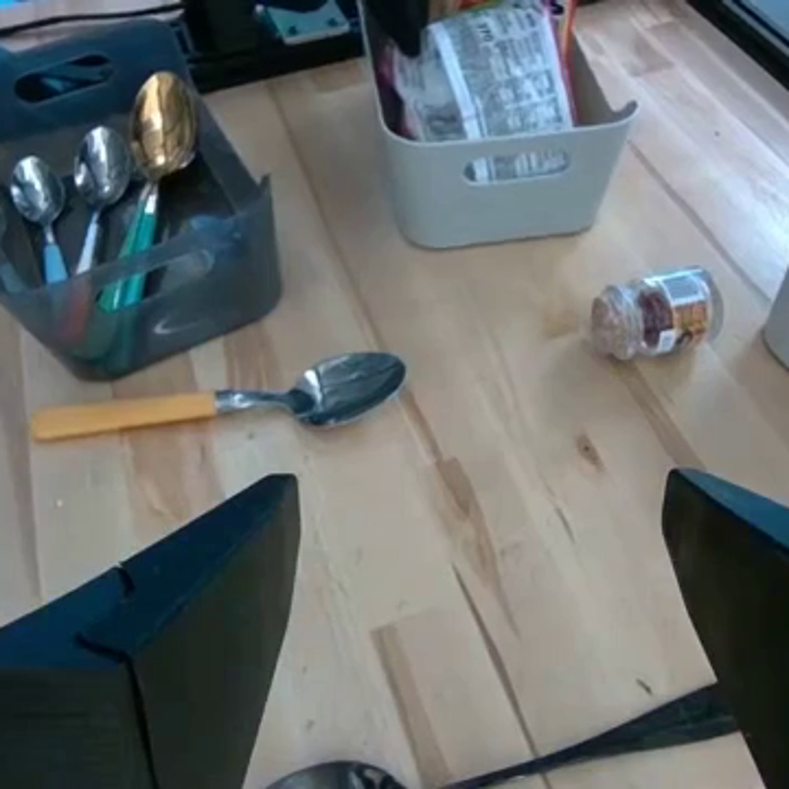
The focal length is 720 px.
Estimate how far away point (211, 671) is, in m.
0.07
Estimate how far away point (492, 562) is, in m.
0.32
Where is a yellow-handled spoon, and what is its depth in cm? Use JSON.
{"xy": [349, 382], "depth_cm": 35.5}
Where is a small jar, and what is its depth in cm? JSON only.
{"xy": [656, 316], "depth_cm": 35.3}
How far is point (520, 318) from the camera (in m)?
0.40
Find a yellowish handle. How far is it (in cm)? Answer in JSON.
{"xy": [66, 419], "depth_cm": 35.7}
